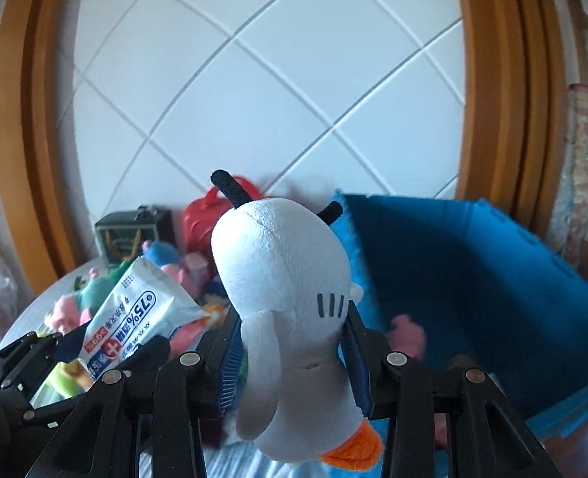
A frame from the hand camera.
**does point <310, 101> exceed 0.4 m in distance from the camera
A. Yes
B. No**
A. Yes

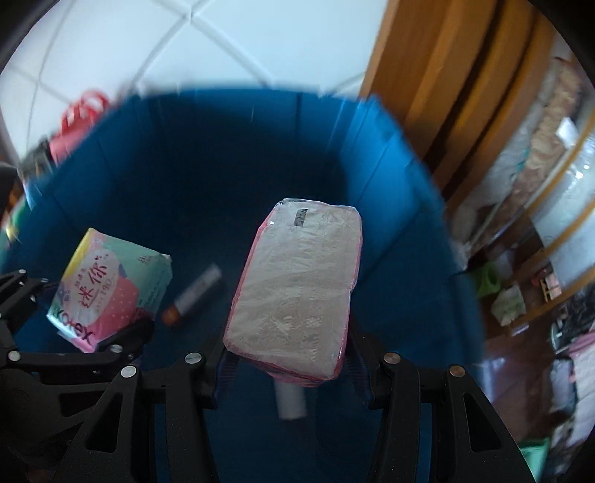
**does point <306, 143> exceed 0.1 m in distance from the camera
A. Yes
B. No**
A. Yes

